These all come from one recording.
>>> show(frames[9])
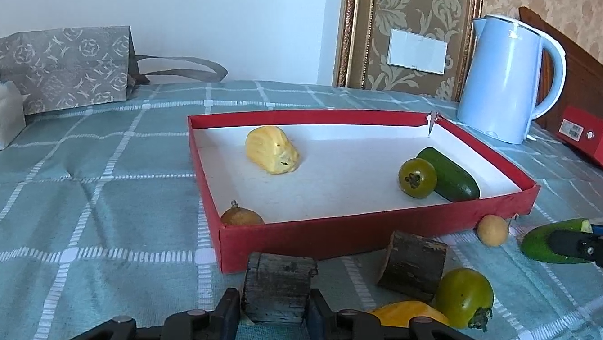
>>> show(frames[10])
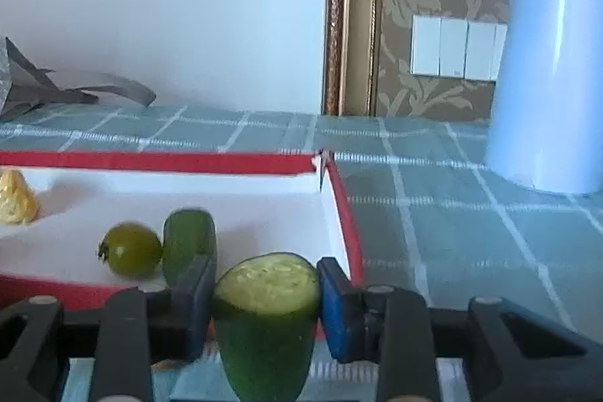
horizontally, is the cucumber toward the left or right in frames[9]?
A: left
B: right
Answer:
B
